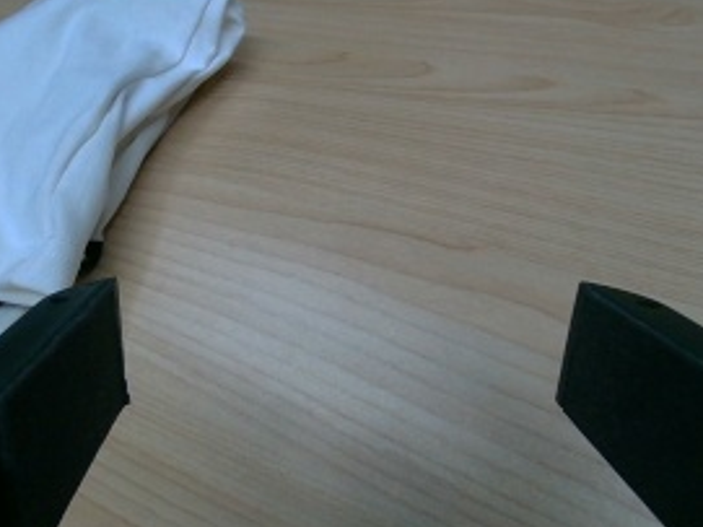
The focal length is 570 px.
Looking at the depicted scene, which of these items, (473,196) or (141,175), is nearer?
(473,196)

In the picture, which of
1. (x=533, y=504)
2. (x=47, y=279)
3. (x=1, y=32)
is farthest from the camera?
(x=1, y=32)

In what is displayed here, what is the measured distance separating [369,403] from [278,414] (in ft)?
0.084

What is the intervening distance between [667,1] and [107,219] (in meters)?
0.259

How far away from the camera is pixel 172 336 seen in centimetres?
17.7

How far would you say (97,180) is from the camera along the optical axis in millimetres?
190

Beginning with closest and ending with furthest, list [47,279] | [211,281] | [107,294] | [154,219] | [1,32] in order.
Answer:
[107,294] < [47,279] < [211,281] < [154,219] < [1,32]

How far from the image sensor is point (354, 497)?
14.1 centimetres

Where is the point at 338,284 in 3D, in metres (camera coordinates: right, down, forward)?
(-0.005, 0.007, 0.184)

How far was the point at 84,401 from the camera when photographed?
7.9 cm

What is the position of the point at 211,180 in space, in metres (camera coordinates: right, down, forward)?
(-0.057, -0.034, 0.223)

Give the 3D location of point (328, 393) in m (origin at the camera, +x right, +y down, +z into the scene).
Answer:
(-0.007, 0.037, 0.159)

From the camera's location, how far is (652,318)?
0.283ft

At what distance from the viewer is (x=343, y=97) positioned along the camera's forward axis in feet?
0.817

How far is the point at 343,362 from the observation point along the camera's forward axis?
0.165m

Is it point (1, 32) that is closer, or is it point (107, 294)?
point (107, 294)

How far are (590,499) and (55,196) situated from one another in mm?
179

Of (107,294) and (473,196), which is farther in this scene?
(473,196)

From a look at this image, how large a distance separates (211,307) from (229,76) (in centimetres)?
13.9

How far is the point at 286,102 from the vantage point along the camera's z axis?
0.824 feet

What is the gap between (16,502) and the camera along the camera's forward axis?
6.2 cm

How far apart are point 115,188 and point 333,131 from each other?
9.0 centimetres
